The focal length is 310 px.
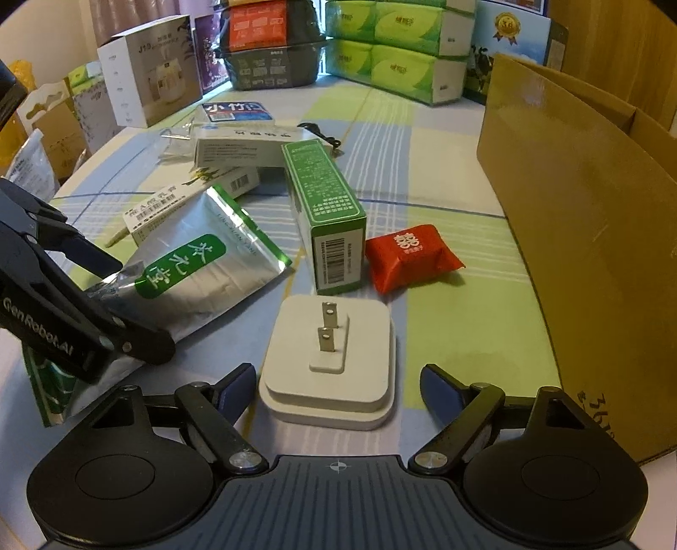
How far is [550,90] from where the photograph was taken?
0.461 feet

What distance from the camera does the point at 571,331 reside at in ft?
0.478

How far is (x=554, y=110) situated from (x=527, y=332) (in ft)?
0.485

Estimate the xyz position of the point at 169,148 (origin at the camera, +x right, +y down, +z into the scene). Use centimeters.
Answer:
(-20.5, -17.6, 31.8)

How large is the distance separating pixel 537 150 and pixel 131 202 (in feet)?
1.242

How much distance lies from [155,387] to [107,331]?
0.059 meters

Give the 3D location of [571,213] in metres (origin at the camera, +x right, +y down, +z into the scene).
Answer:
(0.137, -0.047, 0.145)

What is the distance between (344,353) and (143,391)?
0.398 feet

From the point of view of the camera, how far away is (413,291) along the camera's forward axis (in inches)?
7.89

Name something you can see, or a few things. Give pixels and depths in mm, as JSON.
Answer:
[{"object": "cardboard box", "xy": [584, 237], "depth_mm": 134}, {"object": "white plug", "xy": [328, 364], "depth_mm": 135}]

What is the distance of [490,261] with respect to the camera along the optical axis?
0.217 metres

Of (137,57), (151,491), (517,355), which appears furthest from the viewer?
(137,57)

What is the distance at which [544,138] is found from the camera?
0.535 ft

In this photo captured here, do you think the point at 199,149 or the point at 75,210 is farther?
the point at 75,210

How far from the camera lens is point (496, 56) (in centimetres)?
21.2

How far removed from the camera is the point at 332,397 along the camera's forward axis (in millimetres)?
129

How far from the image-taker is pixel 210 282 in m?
0.173

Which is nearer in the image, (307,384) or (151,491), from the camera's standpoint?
(151,491)
